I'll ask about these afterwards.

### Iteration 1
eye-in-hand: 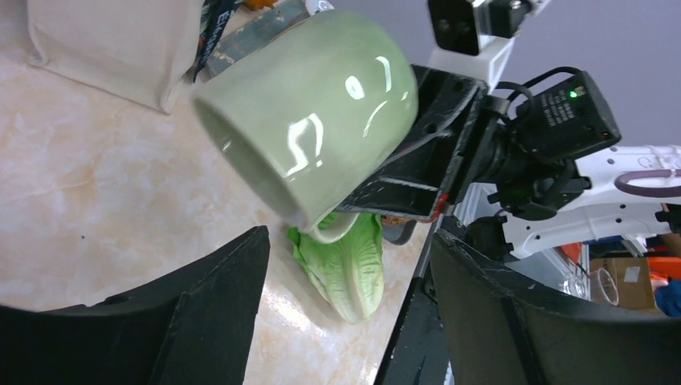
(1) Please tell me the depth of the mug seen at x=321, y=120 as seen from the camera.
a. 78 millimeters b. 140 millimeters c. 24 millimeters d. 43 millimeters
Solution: b.

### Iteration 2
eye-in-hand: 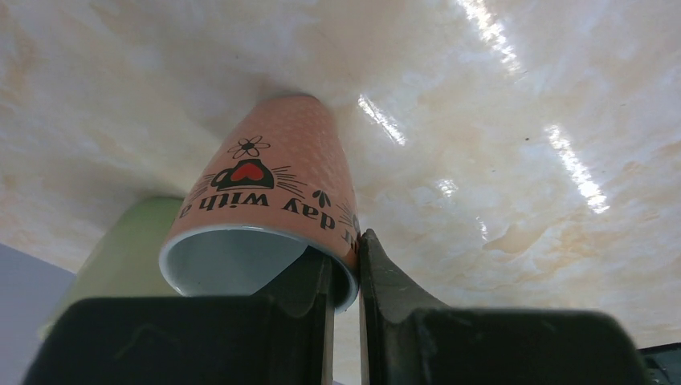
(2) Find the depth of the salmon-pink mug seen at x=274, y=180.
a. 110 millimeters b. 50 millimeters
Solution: a.
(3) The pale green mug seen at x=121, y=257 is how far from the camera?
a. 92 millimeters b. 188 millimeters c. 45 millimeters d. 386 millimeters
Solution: b.
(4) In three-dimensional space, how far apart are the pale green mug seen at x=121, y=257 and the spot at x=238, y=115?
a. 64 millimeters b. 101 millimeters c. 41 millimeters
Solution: b.
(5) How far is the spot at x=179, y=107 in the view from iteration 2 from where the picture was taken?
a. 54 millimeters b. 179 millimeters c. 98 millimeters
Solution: b.

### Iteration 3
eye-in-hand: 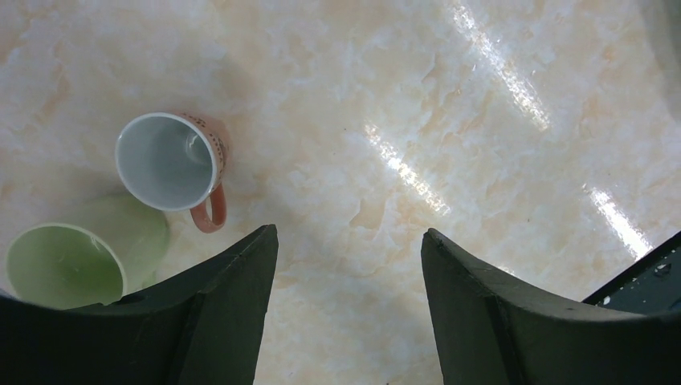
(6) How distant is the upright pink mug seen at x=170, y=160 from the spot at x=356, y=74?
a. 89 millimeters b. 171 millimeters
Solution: b.
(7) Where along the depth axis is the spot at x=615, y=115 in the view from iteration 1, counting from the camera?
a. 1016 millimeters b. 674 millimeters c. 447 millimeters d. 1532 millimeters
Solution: b.
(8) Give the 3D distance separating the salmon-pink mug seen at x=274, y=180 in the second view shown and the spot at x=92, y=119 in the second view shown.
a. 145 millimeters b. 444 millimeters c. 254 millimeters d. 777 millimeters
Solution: a.
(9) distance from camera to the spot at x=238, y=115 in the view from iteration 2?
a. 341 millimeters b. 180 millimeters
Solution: b.
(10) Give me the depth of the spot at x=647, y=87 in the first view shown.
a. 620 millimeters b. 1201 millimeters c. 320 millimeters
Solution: a.
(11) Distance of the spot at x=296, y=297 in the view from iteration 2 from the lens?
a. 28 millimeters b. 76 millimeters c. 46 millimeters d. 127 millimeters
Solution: b.
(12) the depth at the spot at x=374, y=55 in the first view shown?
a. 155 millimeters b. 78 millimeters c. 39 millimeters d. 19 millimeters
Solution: a.
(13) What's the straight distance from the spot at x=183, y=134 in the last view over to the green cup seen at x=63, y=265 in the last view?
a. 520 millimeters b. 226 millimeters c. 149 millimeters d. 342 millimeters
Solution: c.
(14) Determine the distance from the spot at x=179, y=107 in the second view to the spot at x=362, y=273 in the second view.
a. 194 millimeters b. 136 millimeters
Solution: b.
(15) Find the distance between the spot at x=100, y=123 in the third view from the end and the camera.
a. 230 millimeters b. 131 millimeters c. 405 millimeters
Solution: c.
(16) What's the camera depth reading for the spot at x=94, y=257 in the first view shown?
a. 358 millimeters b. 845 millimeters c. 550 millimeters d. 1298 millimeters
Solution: a.
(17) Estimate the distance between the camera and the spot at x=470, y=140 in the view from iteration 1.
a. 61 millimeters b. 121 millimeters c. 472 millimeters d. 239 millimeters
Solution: d.
